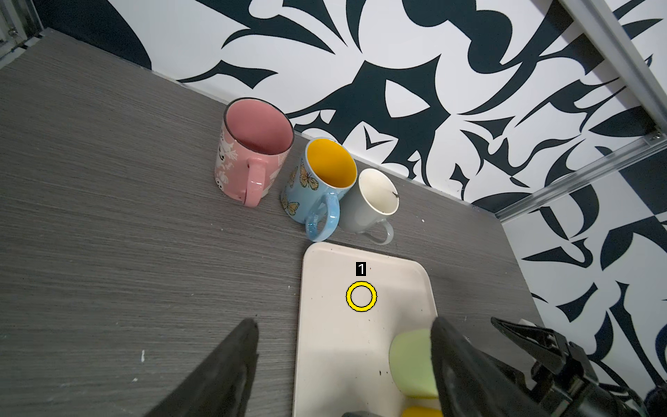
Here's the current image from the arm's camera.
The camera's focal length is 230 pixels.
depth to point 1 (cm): 38.4
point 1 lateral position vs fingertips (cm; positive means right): 3.6
